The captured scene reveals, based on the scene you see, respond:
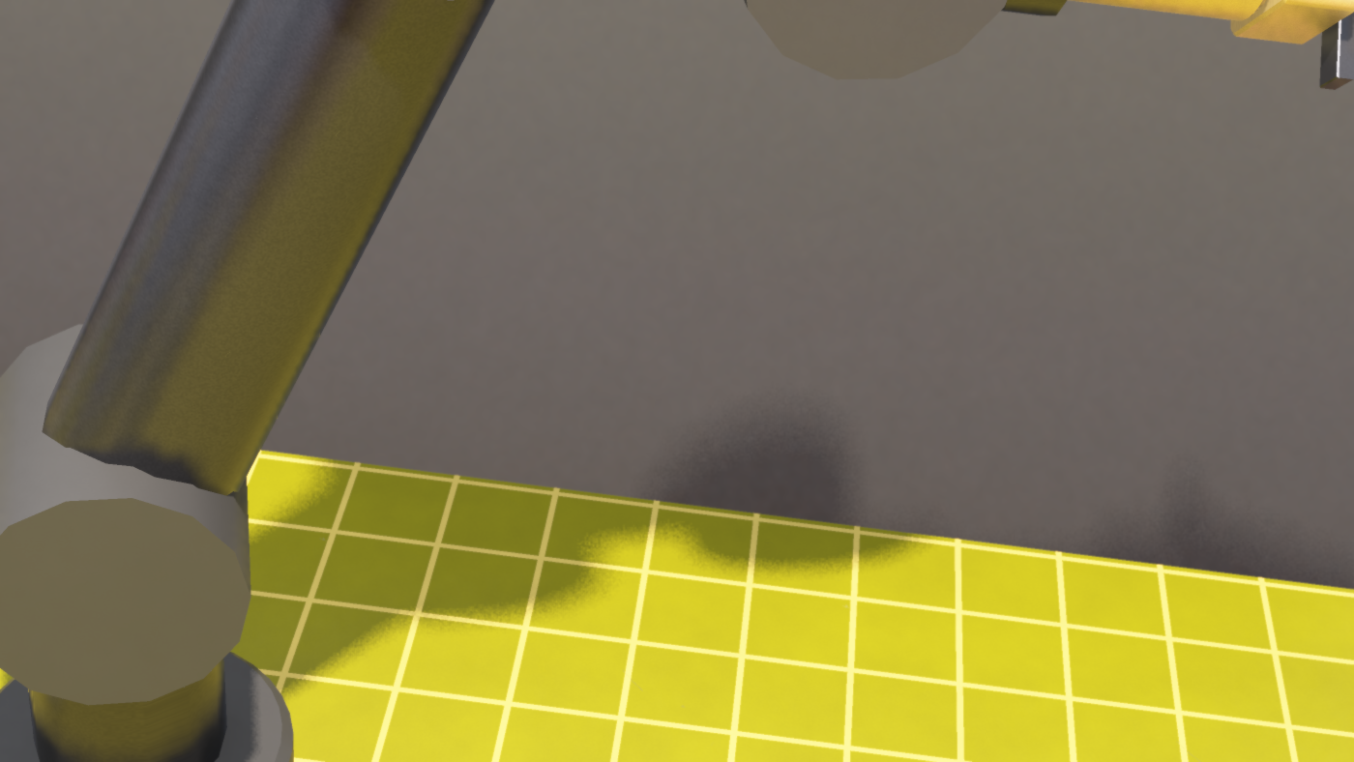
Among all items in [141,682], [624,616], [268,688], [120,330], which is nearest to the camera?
[120,330]

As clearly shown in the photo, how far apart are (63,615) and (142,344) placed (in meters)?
0.096

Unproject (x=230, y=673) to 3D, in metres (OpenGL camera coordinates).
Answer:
(-0.168, -0.110, -0.835)

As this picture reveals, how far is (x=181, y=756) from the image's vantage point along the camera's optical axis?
0.777 m

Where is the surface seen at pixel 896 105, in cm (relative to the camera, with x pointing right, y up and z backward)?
(10.6, 13.4, -107.6)

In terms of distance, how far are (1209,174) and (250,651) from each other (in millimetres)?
515

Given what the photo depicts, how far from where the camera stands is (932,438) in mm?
1188

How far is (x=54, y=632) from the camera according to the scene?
2.325 feet

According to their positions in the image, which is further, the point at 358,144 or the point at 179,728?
the point at 179,728

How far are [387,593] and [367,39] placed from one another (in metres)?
0.363

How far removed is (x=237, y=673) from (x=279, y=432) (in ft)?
1.330

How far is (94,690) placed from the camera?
2.382ft

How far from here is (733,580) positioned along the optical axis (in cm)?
95.7

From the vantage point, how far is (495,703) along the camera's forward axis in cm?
88.4

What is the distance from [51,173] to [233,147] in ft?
1.770

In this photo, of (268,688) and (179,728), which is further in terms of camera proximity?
(268,688)

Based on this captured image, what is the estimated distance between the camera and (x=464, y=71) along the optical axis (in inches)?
42.80

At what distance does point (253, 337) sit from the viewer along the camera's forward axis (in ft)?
2.211

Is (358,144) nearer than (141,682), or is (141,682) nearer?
(358,144)

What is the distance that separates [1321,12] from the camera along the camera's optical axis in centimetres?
69.3

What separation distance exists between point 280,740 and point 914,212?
454mm

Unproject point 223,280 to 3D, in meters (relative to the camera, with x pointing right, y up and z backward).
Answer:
(-0.135, 0.030, -0.661)

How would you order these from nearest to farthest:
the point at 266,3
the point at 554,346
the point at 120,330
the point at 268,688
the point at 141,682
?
the point at 266,3 < the point at 120,330 < the point at 141,682 < the point at 268,688 < the point at 554,346
